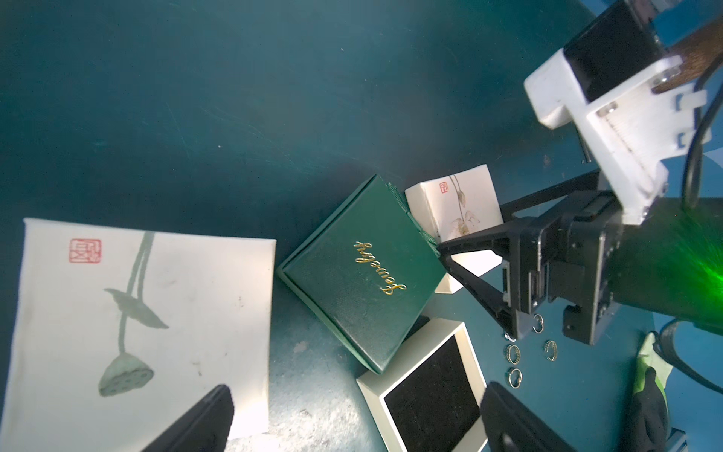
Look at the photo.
Prompt: In the robot's wrist image, does the tool tip move up or down to aim at the lifted lid located at (145, 313)? Answer in JSON.
Response: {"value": "up"}

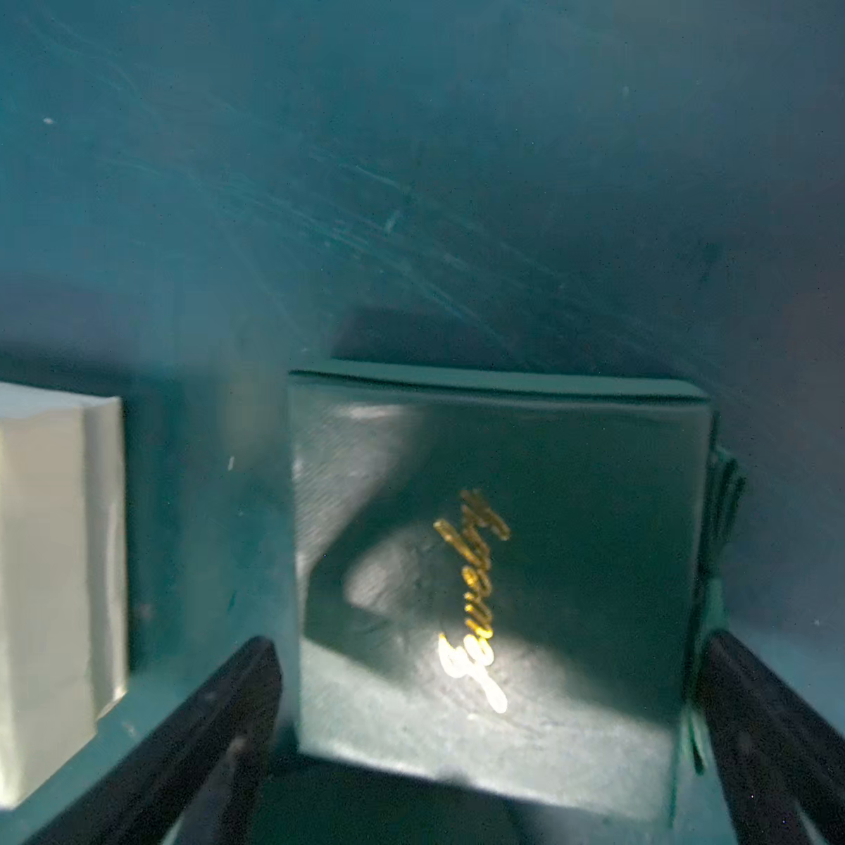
Prompt: In the robot's wrist image, does the tool tip move up or down to aim at the glossy square green lid located at (498, 512)? Answer in JSON.
Response: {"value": "up"}

